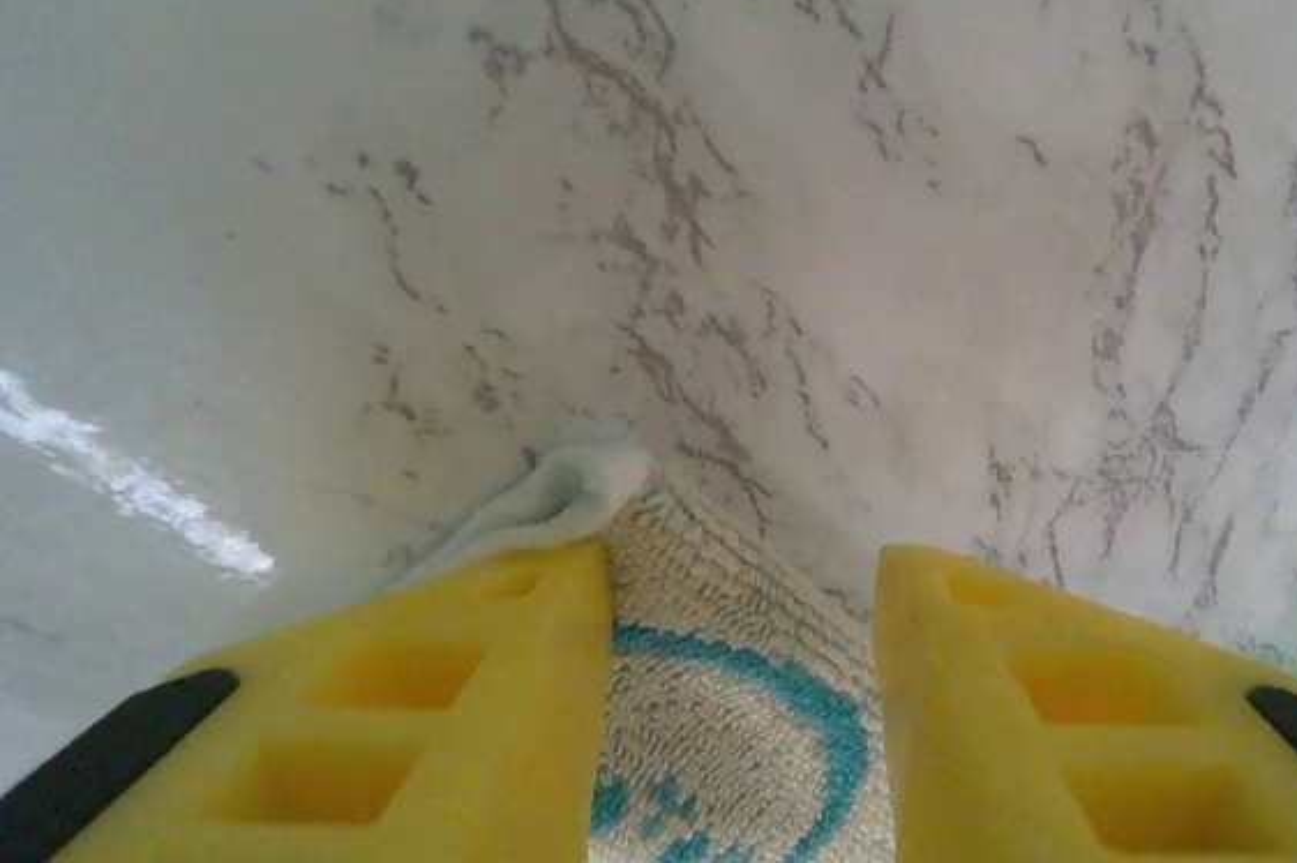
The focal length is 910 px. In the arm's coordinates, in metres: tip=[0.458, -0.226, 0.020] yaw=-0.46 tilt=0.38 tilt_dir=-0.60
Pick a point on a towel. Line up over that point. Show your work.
Towel: pixel (741, 758)
Spot straight below the gripper: (733, 563)
Gap right in the picture ≈ 0.000 m
Gap up in the picture ≈ -0.031 m
Picture right, in the arm's axes = (cos(yaw), sin(yaw)) = (cos(-0.46), sin(-0.46)) = (0.896, -0.444)
Picture up, in the arm's axes = (-sin(yaw), cos(yaw)) = (0.444, 0.896)
Move = gap right × picture right + gap up × picture up = 0.000 × (0.896, -0.444) + (-0.031) × (0.444, 0.896) = (-0.014, -0.028) m
Target = tip + move = (0.458, -0.226) + (-0.014, -0.028) = (0.444, -0.254) m
Distance to move = √((-0.014)² + (-0.028)²) = 0.031 m
Already lined up (within 0.02 m)? 0.031 ≥ 0.02, so no
